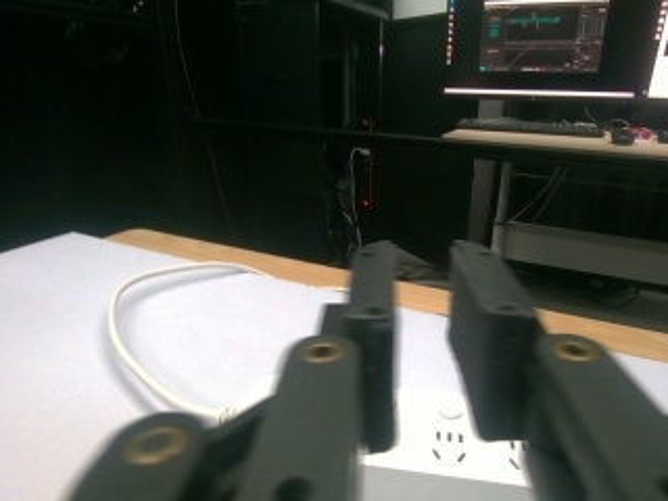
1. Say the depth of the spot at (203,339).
419 millimetres
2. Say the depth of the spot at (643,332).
453 millimetres
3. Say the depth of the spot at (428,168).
2086 millimetres
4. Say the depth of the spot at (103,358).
395 millimetres
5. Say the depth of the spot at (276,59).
1558 millimetres
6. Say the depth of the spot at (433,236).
2168 millimetres
